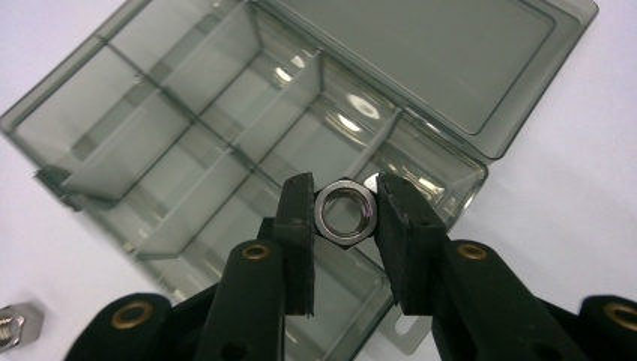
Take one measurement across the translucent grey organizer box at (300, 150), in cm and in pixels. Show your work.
Real size ≈ 24.6 cm
Edge pixels: (24, 150), (504, 150)
Apparent size = 504 - 24 = 480 px
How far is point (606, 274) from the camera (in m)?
0.17
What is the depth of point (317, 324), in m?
0.17
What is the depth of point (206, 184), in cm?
15.0
